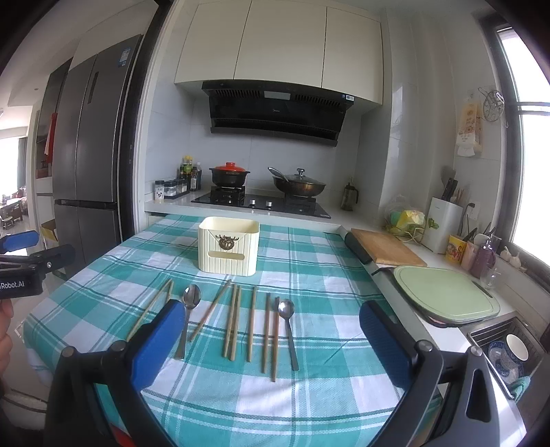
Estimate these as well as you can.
Query: Does the surface at (227,169) or the surface at (338,168) sit farther from the camera?
Result: Looks like the surface at (338,168).
Query: So how far away from us is the surface at (113,127) in this picture?
Result: About 0.787m.
Query: What distance separates the surface at (312,64) from the camera?
Result: Somewhere near 0.888m.
Query: Which lies at the greater depth: the surface at (281,409) or the surface at (307,187)?
Result: I'd go with the surface at (307,187).
Query: How far is the surface at (243,279) from where the picture was taken?
Result: The camera is 0.556m from the surface at (243,279).
Query: Q: distance between the surface at (312,64) and the surface at (227,169)?
Result: Around 0.817m.
